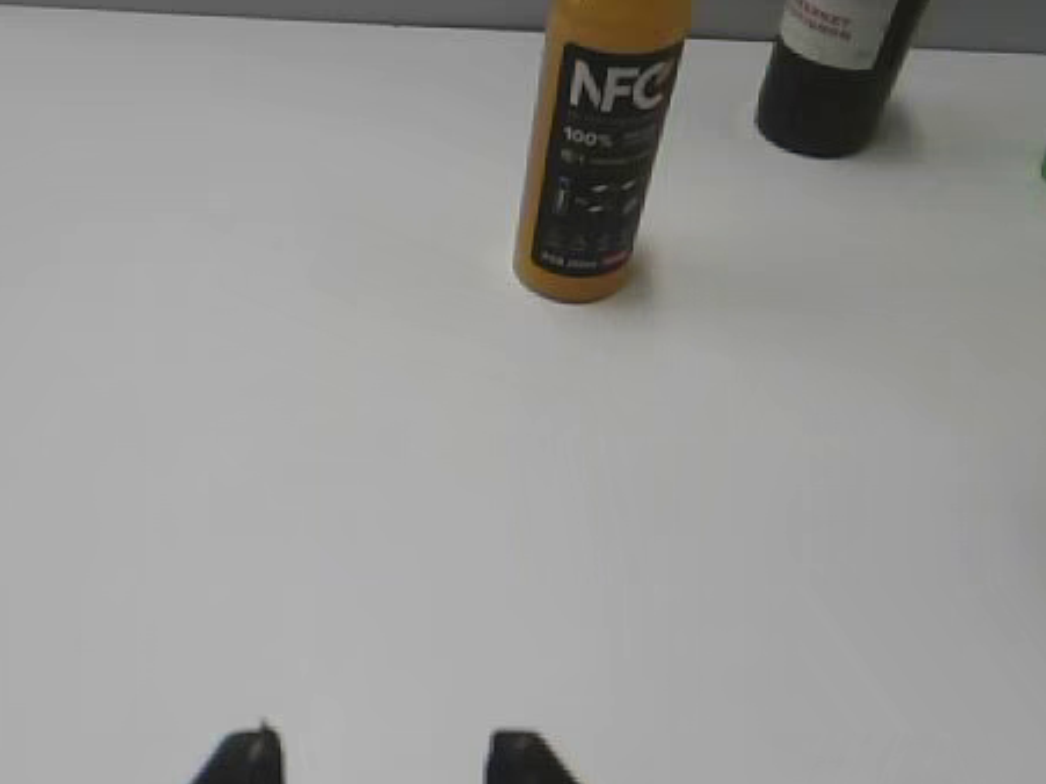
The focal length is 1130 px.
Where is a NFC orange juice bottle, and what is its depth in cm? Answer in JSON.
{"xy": [613, 49], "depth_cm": 42.1}
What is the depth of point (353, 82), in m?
0.643
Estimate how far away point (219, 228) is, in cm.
56.1
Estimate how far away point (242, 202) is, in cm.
57.3
